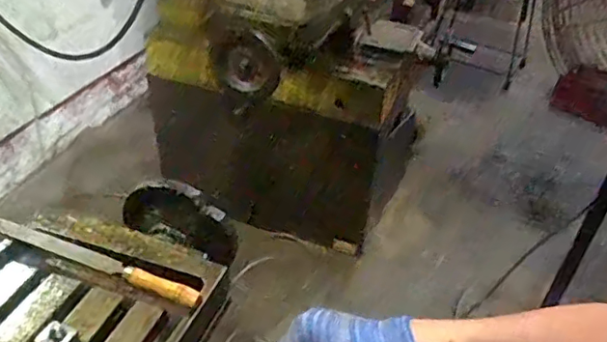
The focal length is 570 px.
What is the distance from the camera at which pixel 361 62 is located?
1.58 meters

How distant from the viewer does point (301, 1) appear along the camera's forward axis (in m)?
1.20

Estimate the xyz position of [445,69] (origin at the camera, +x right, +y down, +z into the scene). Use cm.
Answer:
(42.4, -30.1, 170.8)

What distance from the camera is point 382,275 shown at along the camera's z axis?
2.20 metres

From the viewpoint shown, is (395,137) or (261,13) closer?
(261,13)

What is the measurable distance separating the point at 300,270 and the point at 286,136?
484 mm

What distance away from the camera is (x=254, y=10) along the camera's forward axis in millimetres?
1247

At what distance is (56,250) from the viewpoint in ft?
2.01

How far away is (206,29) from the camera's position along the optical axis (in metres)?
1.62

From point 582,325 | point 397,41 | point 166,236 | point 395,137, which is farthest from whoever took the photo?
point 395,137

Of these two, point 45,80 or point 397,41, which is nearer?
point 397,41

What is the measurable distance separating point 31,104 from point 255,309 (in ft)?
3.46

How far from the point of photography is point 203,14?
1616mm

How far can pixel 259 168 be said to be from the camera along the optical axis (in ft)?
6.77

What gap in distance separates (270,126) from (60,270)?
52.26 inches

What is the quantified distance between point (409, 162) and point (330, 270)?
0.48m

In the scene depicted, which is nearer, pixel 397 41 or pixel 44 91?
pixel 397 41

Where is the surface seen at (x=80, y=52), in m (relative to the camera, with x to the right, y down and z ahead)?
(-0.798, -0.421, 2.126)

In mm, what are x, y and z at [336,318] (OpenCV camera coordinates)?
(28, 122, 464)

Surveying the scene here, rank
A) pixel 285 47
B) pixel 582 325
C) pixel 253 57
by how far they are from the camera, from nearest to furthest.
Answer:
1. pixel 582 325
2. pixel 253 57
3. pixel 285 47

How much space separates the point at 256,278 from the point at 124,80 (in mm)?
1076

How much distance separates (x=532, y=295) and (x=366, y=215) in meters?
0.64

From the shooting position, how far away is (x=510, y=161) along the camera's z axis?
2026 mm
